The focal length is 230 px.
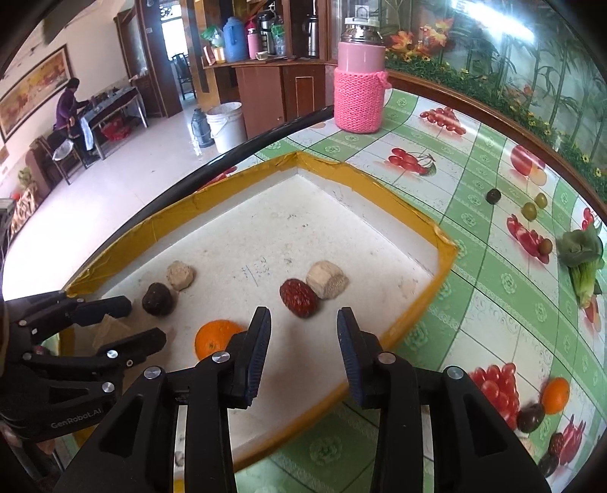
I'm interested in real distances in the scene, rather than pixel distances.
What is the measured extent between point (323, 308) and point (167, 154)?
2412mm

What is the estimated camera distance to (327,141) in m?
0.303

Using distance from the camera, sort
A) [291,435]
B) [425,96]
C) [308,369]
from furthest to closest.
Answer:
[425,96], [308,369], [291,435]

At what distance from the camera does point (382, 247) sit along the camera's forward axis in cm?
18.8

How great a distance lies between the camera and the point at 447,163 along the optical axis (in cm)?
27.5

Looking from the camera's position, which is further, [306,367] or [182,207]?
[182,207]

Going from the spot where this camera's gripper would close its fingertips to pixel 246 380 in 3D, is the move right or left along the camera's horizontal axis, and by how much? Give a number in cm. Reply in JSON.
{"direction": "left", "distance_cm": 2.0}

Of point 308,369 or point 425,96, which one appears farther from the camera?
point 425,96

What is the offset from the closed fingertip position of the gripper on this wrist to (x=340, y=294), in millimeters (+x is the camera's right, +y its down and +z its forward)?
(27, -6, 37)

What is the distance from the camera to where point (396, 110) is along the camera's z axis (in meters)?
0.374

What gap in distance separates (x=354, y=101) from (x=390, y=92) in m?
0.192

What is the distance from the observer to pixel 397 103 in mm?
374

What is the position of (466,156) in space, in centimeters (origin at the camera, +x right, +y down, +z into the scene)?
(27.7, -16.3, 29.4)

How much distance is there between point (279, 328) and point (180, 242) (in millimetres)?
126

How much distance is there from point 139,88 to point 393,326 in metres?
4.401

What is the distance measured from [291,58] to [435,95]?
834 millimetres

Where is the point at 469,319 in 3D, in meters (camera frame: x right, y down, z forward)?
(0.135, 0.053, 0.147)

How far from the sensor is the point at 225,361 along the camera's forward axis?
7.5 cm

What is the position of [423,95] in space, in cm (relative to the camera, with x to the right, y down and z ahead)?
(54.4, -70.5, 76.3)

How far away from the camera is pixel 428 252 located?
159 millimetres

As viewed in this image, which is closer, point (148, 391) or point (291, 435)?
point (148, 391)

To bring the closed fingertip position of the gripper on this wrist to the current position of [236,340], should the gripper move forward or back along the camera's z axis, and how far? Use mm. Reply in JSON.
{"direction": "back", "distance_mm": 37}

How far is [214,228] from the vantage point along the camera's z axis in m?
0.209

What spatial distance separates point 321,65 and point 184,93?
11.887 feet

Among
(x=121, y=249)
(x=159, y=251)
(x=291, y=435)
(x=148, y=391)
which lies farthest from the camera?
(x=159, y=251)

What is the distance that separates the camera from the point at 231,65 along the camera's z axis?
1114 millimetres

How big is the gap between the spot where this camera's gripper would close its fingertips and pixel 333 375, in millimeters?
45
